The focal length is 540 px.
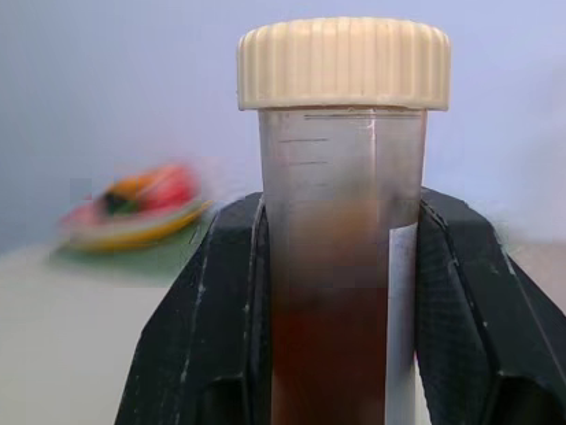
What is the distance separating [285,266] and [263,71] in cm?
3.0

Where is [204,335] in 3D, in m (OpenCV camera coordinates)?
(-0.009, 0.014, 0.064)

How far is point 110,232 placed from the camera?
2.435ft

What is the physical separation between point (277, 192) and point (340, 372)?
29 millimetres

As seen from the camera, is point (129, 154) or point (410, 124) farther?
point (129, 154)

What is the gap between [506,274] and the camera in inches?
2.77

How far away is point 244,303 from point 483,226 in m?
0.037

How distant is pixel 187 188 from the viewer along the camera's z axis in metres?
0.823

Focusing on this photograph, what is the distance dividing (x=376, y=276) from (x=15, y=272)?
2.646ft

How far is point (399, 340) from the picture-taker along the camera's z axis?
0.282 ft

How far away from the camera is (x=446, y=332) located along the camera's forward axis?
0.073 m

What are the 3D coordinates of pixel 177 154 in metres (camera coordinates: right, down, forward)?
(-0.163, -0.091, 0.837)

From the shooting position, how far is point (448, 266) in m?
0.074

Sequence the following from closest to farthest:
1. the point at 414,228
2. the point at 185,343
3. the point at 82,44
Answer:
1. the point at 185,343
2. the point at 414,228
3. the point at 82,44

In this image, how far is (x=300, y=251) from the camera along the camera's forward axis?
0.082 meters

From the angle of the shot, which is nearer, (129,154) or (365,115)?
(365,115)

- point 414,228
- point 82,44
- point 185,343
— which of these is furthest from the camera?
point 82,44

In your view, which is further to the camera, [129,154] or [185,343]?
[129,154]

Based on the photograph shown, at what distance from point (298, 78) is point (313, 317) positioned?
0.117ft

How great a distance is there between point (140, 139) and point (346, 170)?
82.9 centimetres

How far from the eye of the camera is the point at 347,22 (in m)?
0.073

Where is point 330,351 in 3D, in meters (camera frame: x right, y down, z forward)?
(0.007, 0.021, 0.084)

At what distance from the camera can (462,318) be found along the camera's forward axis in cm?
6.7
